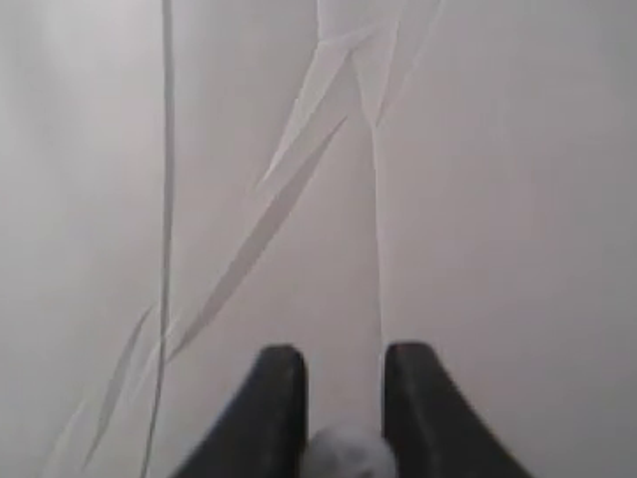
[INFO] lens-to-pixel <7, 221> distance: 22.8 inches
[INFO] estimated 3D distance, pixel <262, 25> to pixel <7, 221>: 8.5 inches
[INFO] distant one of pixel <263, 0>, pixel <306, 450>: pixel <263, 0>
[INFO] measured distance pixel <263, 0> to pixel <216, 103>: 2.7 inches
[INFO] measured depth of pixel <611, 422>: 20.3 inches
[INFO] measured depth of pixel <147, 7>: 20.4 inches
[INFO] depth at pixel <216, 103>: 20.6 inches
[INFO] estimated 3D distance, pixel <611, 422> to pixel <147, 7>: 14.5 inches
